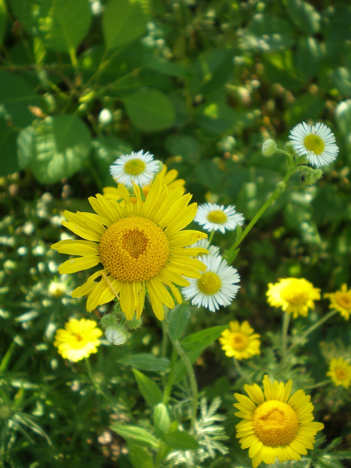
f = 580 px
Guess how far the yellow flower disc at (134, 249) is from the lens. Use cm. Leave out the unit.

14.9

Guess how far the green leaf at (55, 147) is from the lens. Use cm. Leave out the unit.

21.0

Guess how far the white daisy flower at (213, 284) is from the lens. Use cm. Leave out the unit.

15.9

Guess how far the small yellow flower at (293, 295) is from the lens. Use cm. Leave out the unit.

19.5

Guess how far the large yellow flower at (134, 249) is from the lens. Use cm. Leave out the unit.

14.9

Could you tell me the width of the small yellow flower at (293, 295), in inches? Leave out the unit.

0.7

